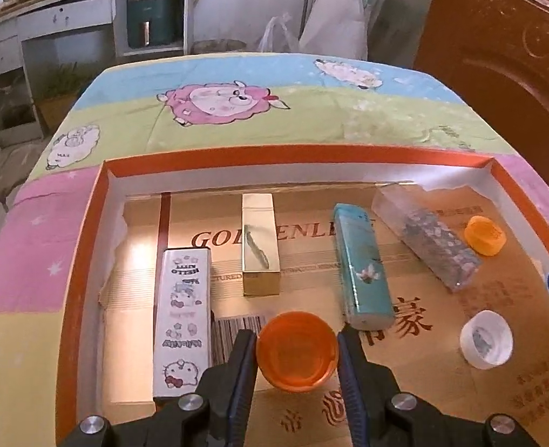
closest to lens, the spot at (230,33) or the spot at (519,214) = spot at (519,214)
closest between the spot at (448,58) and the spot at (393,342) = spot at (393,342)
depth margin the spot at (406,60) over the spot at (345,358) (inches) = 45.6
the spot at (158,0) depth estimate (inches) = 47.1
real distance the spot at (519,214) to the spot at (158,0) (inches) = 62.6
